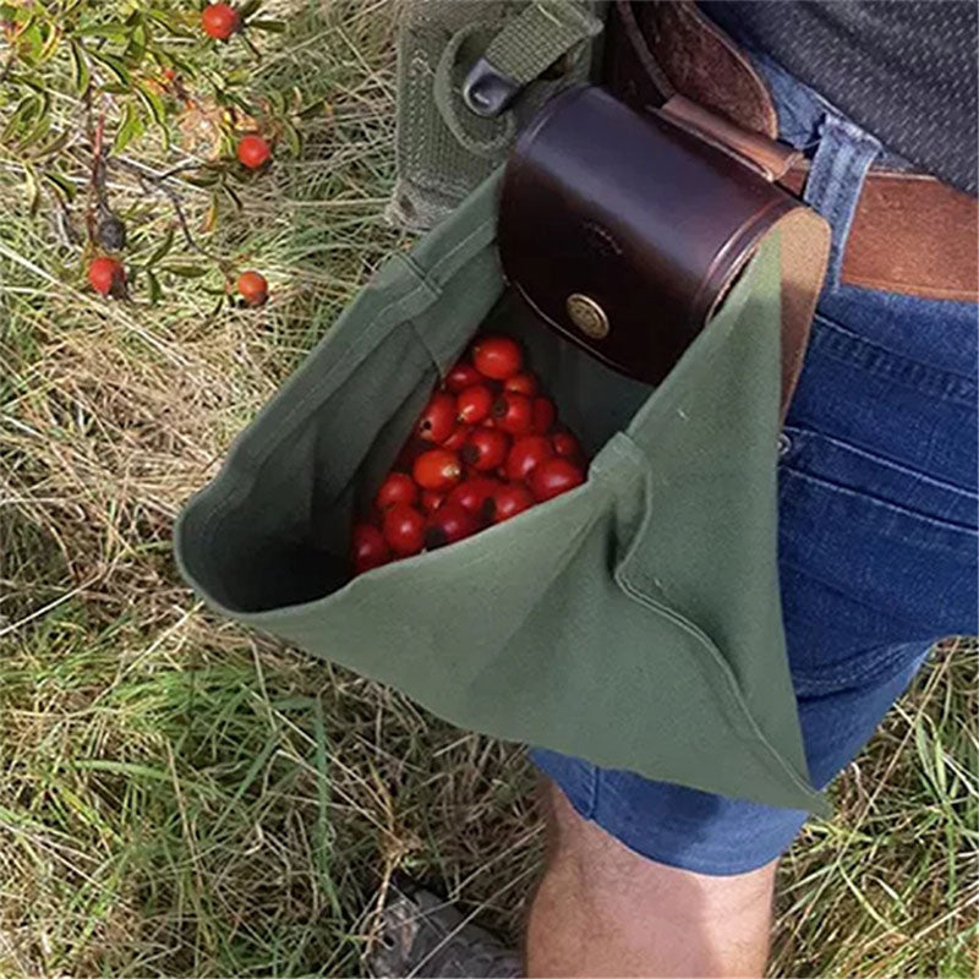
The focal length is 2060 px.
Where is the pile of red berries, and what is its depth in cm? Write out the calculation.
Position in the image: (470, 459)
Edge pixels: (357, 572), (539, 383)
Span in pixels = √((539 − 357)² + (572 − 383)²) = 262 px
True span ≈ 10.9 cm
Depth = focal length × true span ÷ span in pixels = 2060 × 10.9 ÷ 262 = 85.7 cm
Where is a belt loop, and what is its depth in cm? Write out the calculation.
Position in the image: (838, 181)
Edge pixels: (829, 288), (844, 120)
Span in pixels = √((844 − 829)² + (288 − 120)²) = 169 px
True span ≈ 5.9 cm
Depth = focal length × true span ÷ span in pixels = 2060 × 5.9 ÷ 169 = 71.9 cm
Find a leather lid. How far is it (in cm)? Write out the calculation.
Position in the image: (629, 229)
Edge pixels: (514, 153), (810, 317)
Span in pixels = √((810 − 514)² + (317 − 153)²) = 338 px
True span ≈ 12.3 cm
Depth = focal length × true span ÷ span in pixels = 2060 × 12.3 ÷ 338 = 75.0 cm
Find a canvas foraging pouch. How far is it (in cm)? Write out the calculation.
Position in the image: (563, 572)
Edge pixels: (260, 415), (783, 640)
Span in pixels = √((783 − 260)² + (640 − 415)²) = 569 px
True span ≈ 21.7 cm
Depth = focal length × true span ÷ span in pixels = 2060 × 21.7 ÷ 569 = 78.6 cm
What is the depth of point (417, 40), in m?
0.83
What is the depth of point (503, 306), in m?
0.83
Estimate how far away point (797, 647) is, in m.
0.87
